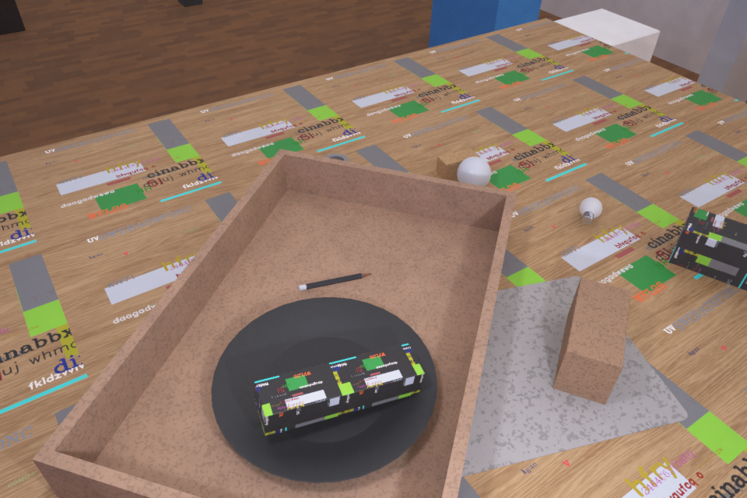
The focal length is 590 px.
Q: Tell me how far it is between the spot at <201, 312> and the ball at <474, 171>. Reply in plain English.
A: The real-world distance between the spot at <201, 312> and the ball at <474, 171> is approximately 20.0 inches.
Q: Does the camera see the spot at <334, 191> at a greater distance than the pencil at <332, 281>?
A: yep
Q: How distant is the box at <452, 163> from the pencil at <332, 281>? Reply in plain English.
A: As the crow flies, the pencil at <332, 281> to the box at <452, 163> is 13.8 inches.
Q: Say how far the spot at <346, 494> is from the spot at <334, 191>. Reply in plain English.
A: Taking depth into account, the spot at <346, 494> and the spot at <334, 191> are 20.8 inches apart.
